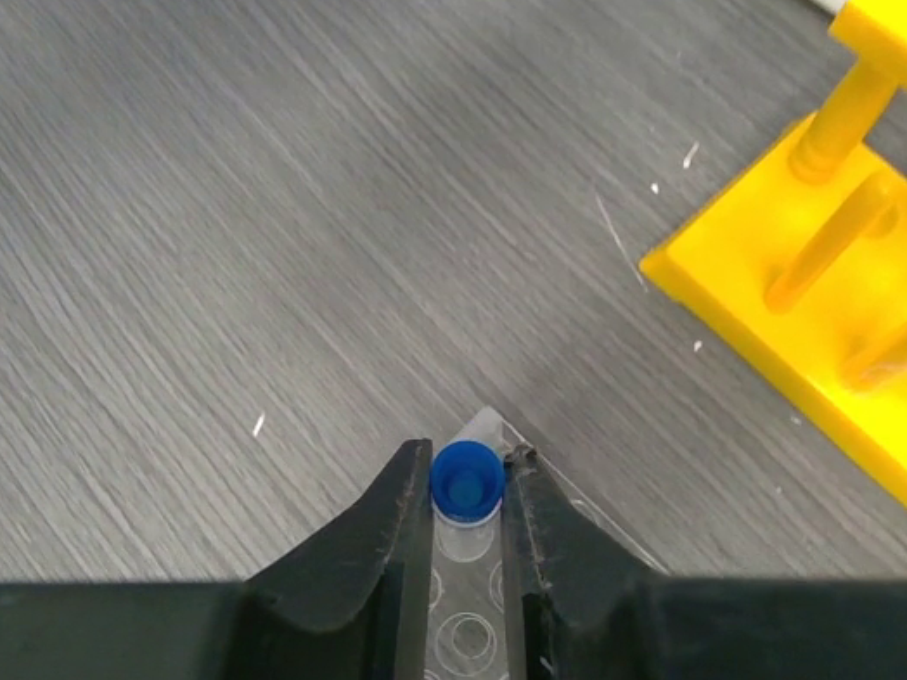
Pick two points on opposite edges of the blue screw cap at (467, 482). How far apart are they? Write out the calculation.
True span ≈ 1.4 cm
Endpoints: (467, 440), (467, 523)
Apparent span = 523 - 440 = 83 px
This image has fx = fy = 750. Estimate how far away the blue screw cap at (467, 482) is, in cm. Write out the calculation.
Depth = focal length × true span / apparent span = 750 × 1.4 / 83 = 12.7 cm
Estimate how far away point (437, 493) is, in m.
0.126
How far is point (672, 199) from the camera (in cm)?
24.7
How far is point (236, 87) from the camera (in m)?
0.265
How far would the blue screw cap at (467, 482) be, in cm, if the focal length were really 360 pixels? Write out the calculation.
Depth = focal length × true span / apparent span = 360 × 1.4 / 83 = 6.1 cm
